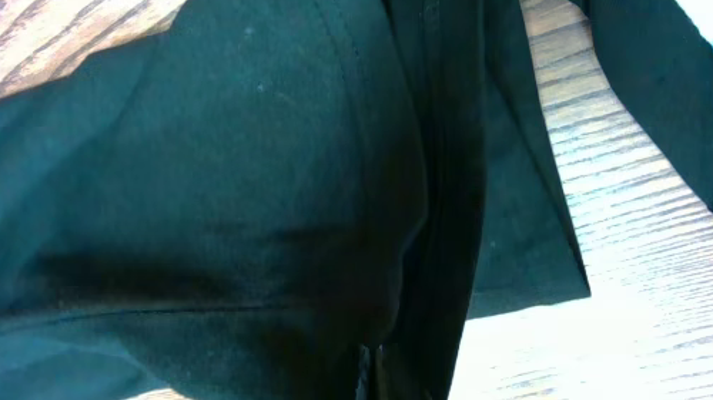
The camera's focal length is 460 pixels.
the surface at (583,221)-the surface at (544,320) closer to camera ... surface at (583,221)
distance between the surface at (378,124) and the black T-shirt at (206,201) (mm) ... 87
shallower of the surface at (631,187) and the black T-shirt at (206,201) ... surface at (631,187)
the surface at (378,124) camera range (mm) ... 176
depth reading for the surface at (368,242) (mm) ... 199
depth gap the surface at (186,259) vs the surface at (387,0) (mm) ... 68
